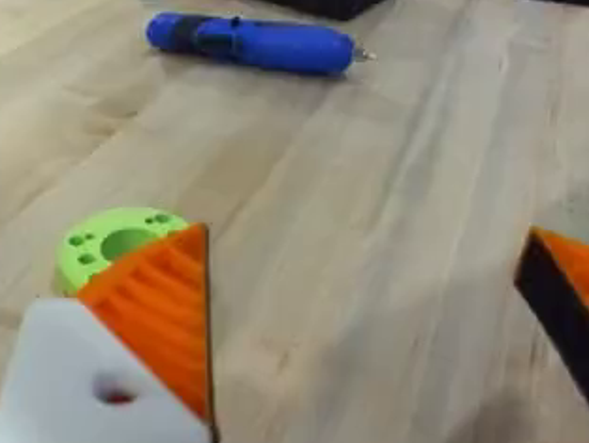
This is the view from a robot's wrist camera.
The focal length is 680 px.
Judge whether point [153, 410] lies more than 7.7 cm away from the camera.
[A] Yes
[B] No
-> A
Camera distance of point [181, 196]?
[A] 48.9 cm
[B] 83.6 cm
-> A
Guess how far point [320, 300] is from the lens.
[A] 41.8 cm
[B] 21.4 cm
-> A
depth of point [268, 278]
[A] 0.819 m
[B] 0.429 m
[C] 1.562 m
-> B
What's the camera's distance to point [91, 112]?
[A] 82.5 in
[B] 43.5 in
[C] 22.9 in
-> C
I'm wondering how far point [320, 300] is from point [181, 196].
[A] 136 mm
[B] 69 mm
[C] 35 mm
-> A
